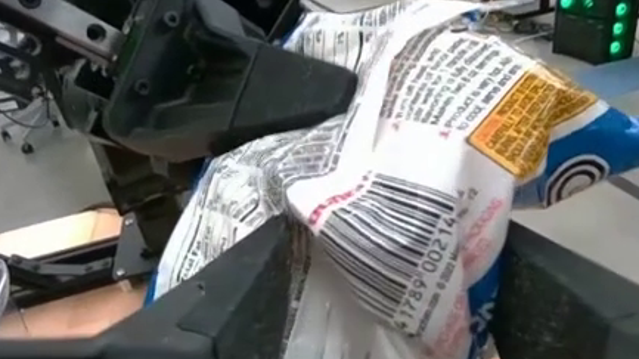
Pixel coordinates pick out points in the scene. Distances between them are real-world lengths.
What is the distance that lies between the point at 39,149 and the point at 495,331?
11.820 ft

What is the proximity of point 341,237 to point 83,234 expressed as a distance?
0.686 metres

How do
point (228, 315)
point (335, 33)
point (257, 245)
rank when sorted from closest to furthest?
point (228, 315)
point (257, 245)
point (335, 33)

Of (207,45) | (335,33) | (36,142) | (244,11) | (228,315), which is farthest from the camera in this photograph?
(36,142)

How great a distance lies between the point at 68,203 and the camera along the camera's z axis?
98.94 inches

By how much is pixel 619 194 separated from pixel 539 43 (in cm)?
191.8

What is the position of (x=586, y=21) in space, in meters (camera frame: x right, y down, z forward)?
(1.720, -1.016, 2.960)

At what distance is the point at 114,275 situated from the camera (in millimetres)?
571

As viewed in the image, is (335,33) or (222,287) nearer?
(222,287)

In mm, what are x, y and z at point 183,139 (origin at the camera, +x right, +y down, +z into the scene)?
(-42, -13, 149)

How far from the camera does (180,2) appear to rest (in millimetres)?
157

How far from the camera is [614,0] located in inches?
107.63

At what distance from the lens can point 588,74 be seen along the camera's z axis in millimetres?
2859

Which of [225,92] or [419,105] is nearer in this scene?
[419,105]

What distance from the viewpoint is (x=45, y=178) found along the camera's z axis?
9.215 feet

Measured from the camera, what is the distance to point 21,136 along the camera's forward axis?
3423mm

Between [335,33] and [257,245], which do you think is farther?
[335,33]

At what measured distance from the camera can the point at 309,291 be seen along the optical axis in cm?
11.1

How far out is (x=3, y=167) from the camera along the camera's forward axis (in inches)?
118.90

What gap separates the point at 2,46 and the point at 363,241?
5.21 inches

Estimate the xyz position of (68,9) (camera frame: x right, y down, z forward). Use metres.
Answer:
(-0.079, -0.053, 0.150)

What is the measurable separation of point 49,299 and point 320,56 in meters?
0.579
